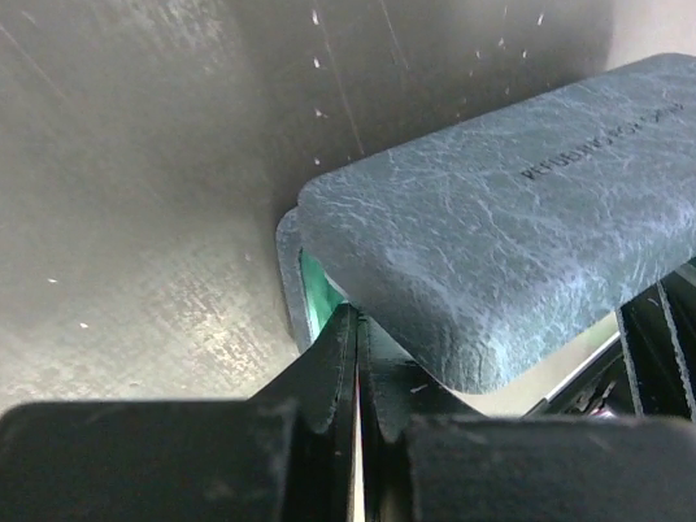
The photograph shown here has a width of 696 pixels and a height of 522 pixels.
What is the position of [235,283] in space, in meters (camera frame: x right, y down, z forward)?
(-0.034, 0.007, 0.155)

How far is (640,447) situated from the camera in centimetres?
3.2

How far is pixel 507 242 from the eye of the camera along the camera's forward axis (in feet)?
0.336

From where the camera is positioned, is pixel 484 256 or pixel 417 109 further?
pixel 417 109

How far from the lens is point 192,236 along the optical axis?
13.8cm

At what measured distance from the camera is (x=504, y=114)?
148mm

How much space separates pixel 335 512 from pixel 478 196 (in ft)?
0.250

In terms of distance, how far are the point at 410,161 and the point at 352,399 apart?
0.068m

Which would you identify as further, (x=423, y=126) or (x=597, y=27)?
(x=597, y=27)

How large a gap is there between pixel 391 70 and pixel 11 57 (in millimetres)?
93

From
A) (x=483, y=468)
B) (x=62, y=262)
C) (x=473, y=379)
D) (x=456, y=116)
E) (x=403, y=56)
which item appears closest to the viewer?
(x=483, y=468)

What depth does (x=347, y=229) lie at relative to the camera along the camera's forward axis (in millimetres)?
111

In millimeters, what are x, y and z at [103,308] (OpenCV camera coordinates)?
(-64, 12, 134)

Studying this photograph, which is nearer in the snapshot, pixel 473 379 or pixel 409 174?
pixel 473 379

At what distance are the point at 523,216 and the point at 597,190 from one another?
0.021m

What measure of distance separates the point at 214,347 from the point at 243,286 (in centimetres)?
2.4

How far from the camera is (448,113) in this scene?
0.546ft

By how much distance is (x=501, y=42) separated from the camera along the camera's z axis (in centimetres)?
16.2

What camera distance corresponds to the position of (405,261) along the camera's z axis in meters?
0.100

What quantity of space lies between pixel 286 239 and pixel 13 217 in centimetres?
6.6

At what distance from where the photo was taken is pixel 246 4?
0.113 meters

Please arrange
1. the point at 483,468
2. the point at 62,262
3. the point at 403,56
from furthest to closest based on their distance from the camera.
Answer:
the point at 403,56 → the point at 62,262 → the point at 483,468

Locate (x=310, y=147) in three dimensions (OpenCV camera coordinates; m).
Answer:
(-0.010, -0.032, 0.143)
